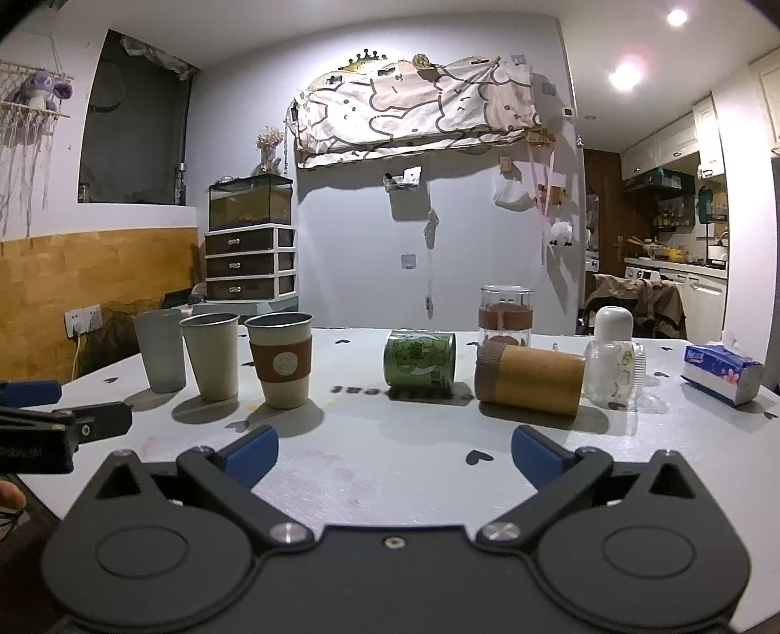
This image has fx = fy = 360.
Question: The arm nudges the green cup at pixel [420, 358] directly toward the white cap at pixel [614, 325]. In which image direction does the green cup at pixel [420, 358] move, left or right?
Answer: right

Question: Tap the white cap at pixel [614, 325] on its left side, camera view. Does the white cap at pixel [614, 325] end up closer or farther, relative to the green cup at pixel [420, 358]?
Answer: farther

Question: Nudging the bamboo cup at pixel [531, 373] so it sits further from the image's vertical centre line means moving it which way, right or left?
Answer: right

